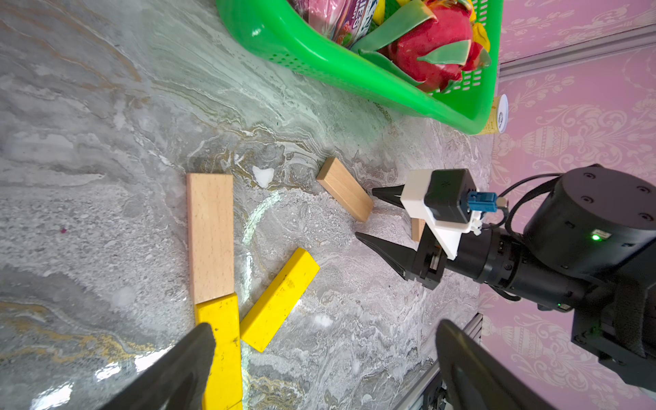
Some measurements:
Input: Tell me the sideways offset of the loose wood block seen at <344, 188> relative to the end effector. Give it in centimetres. Answer in JSON. Positive means right.
Output: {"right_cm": 2.1}
Input: Under 5 cm from my fingertips to the slanted yellow block seen at <280, 298>? Answer in JSON.
Output: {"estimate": false}
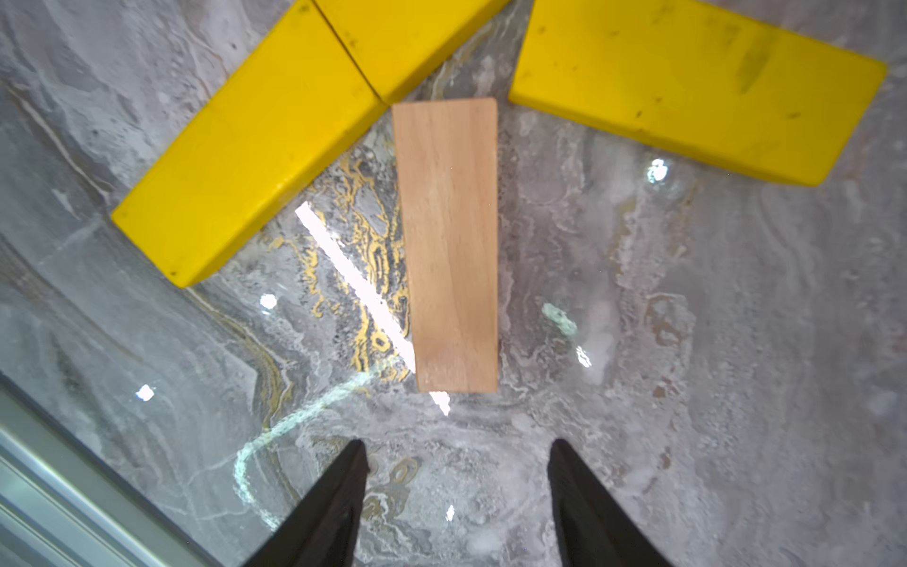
Input: Under 10 cm from my fingertips to the slanted wood block seen at <448, 241>? Answer in JSON.
Output: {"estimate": true}
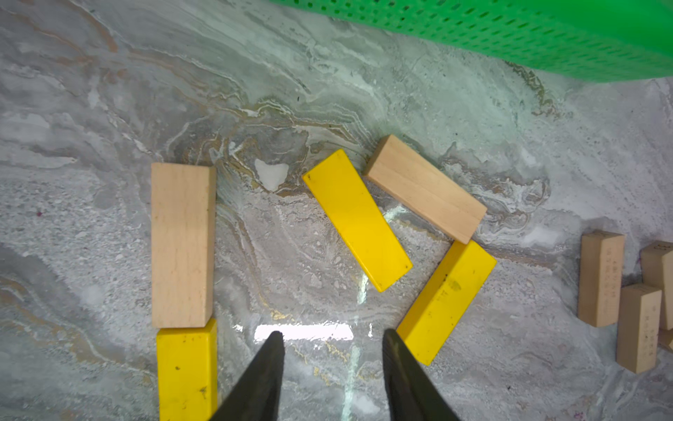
Input: Under 4 cm from my fingertips to the wood block seen at <181, 244>? Answer in JSON.
Output: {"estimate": false}
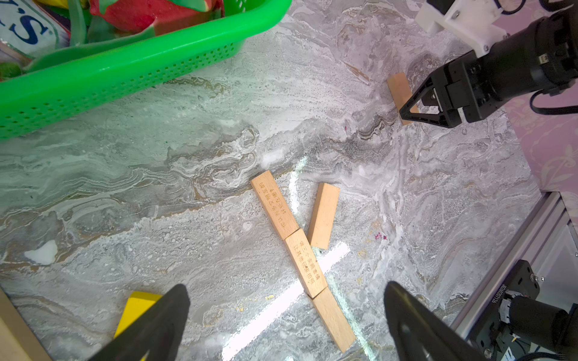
Input: Under 30 cm from my fingertips to the green basket seen at <125, 74>? Answer in JSON.
Output: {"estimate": true}
